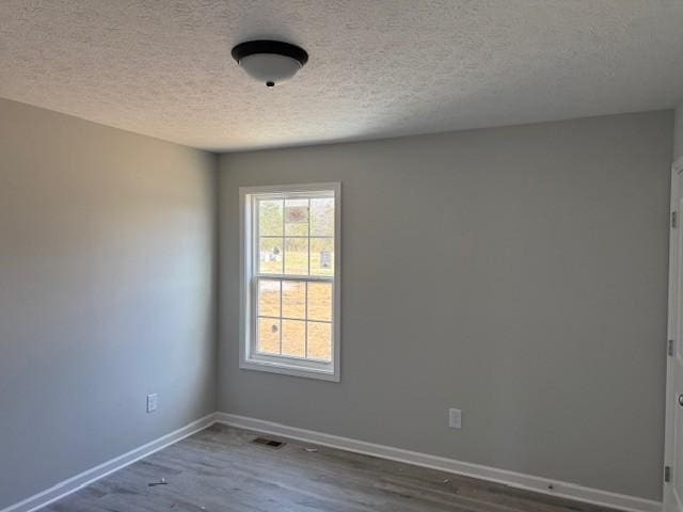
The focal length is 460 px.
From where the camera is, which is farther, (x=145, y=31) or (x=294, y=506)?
(x=294, y=506)

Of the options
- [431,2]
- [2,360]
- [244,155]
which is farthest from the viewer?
[244,155]

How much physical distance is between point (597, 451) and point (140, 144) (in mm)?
3839

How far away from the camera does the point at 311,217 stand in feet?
13.1

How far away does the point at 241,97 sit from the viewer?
8.45 feet

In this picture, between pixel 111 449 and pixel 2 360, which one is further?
pixel 111 449

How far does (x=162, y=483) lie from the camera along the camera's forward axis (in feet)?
10.3

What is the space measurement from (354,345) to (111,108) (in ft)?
7.80

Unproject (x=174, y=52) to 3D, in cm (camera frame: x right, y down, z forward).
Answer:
(-71, -87, 197)

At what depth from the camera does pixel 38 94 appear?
8.41 feet

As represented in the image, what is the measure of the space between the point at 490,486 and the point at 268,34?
3.06 metres

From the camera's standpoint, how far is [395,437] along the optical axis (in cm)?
354

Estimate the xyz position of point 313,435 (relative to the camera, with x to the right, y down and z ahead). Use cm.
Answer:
(-24, 150, 385)

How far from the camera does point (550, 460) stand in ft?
10.0

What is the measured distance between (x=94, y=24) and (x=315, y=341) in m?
2.84

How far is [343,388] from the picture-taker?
3738mm

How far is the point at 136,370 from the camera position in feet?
11.5

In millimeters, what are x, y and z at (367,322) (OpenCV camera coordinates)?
(206, 527, 3639)

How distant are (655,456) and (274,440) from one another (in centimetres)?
272

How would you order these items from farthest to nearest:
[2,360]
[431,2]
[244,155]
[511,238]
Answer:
[244,155]
[511,238]
[2,360]
[431,2]

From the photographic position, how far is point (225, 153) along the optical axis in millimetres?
4234

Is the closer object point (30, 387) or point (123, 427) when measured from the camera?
point (30, 387)

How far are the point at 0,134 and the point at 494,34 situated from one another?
2678mm
